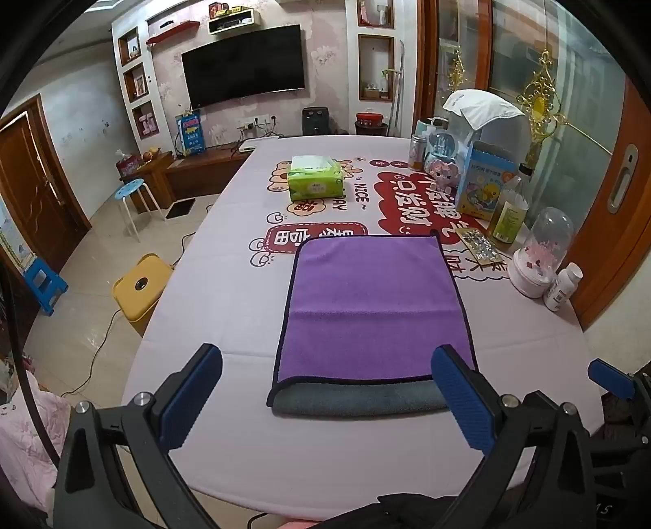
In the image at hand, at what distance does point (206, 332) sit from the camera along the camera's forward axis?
1.226 ft

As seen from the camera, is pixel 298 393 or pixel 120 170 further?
pixel 120 170

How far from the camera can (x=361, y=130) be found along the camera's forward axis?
1.71m

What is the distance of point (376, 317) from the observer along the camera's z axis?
0.38m

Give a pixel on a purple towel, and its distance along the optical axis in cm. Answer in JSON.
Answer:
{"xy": [372, 309], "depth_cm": 38.7}

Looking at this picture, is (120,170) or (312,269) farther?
(120,170)

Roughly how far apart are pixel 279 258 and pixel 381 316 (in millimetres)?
223

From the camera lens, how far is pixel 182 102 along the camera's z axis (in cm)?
172.2

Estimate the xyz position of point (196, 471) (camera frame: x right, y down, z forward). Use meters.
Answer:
(-0.171, 0.261, 0.225)

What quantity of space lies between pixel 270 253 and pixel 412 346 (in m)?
0.31

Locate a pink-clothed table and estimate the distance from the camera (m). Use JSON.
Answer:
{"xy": [227, 309], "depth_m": 0.404}

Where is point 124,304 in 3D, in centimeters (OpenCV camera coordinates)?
(-82.5, 11.9, 78.9)

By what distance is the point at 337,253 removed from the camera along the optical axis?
1.546ft

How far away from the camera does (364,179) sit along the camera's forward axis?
0.68 m

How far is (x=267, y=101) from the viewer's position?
183.5cm

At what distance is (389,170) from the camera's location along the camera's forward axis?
28.13 inches

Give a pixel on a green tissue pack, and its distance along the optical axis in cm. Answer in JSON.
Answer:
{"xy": [315, 178], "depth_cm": 56.6}

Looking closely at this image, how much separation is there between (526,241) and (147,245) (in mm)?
2383

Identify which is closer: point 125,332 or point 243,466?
point 243,466

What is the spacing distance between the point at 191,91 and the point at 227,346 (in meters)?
2.49
